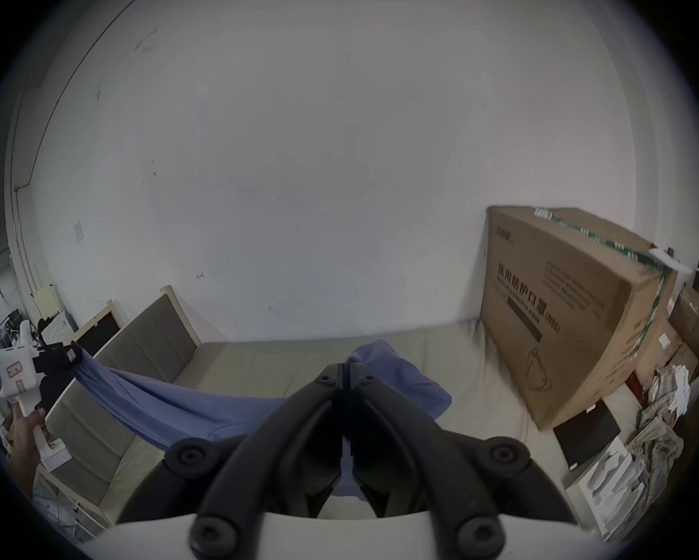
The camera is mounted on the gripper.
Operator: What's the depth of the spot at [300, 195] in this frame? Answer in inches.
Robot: Roughly 28.2 in.
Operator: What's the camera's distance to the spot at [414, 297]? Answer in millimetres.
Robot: Approximately 868 mm.
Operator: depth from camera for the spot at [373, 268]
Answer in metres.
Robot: About 0.823 m.
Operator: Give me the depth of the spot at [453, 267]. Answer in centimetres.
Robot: Roughly 80.3 cm.
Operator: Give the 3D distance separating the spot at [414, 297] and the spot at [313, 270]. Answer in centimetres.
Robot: Just about 41.6 cm.
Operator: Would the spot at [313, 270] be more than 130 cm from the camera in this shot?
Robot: no
